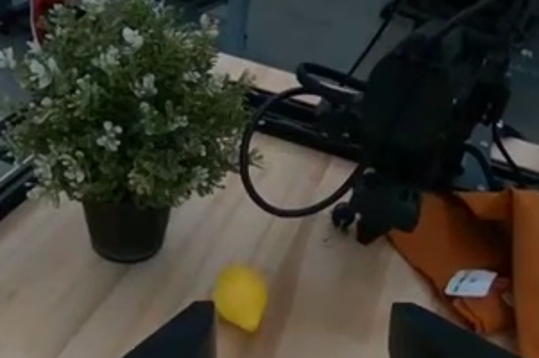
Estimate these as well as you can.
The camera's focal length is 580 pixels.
> Excluding the object nearer the left edge of the view, which one remains, the yellow lemon or the potted plant?
[a] the potted plant
[b] the yellow lemon
[b]
> If you convert top-origin pixel y to y-up coordinates using y' = height - y, which has the smaller y', the potted plant or the yellow lemon?
[a] the yellow lemon
[b] the potted plant
[a]
> Counting items across the picture from one side, which side, right or left, should you count from for the yellow lemon to be counted before the potted plant?
[a] left
[b] right
[b]
